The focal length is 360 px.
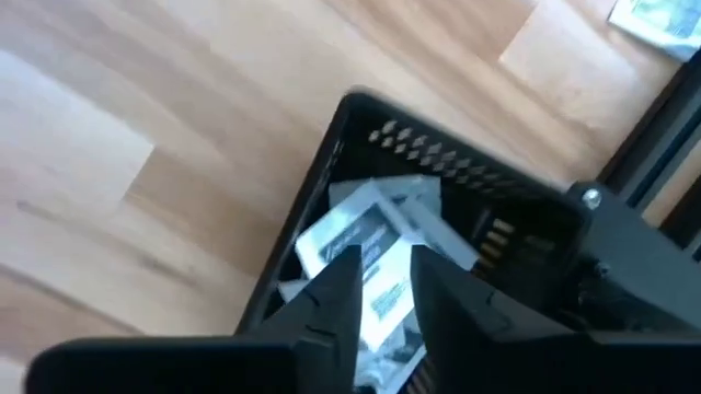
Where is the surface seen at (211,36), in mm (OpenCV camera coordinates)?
(-64, -72, 157)

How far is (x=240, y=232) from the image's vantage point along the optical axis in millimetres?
174

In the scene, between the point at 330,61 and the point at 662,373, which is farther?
the point at 330,61

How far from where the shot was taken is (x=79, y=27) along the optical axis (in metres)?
0.152

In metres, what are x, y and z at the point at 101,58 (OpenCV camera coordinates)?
(-0.112, -0.062, 0.155)

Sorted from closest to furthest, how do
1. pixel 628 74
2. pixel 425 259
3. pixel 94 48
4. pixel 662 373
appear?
pixel 662 373 → pixel 425 259 → pixel 94 48 → pixel 628 74

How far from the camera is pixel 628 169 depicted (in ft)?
0.607

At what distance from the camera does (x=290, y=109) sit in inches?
6.53

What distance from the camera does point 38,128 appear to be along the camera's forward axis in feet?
0.516

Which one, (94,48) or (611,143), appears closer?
(94,48)

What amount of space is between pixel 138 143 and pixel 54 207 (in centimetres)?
5.0

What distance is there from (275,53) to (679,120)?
20.4cm

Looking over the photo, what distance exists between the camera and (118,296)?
174 mm

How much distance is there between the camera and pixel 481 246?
0.184 meters

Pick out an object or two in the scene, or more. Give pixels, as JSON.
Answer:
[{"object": "black basket", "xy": [460, 164]}]

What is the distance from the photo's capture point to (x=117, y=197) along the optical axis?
0.166 m

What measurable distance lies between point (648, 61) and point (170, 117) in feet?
0.791
